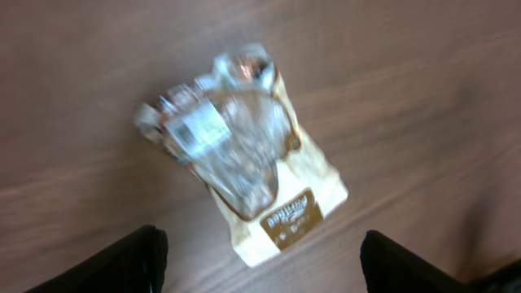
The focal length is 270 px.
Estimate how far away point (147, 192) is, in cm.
28.4
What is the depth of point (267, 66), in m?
0.27
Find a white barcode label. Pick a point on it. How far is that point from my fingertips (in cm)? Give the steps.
Where the fingertips would meet: pixel (258, 240), depth ≈ 9.5 cm
White barcode label: pixel (199, 130), depth ≈ 25.5 cm
Ahead = object depth − fingertip depth = 25.5 − 9.5 = 16.0 cm
Right of the fingertips ≈ -5.8 cm
Down from the fingertips ≈ -5.0 cm
Distance = √(ahead² + right² + down²) = √(16.0² + (-5.8)² + (-5.0)²) = 17.7 cm
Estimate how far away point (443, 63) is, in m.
0.34
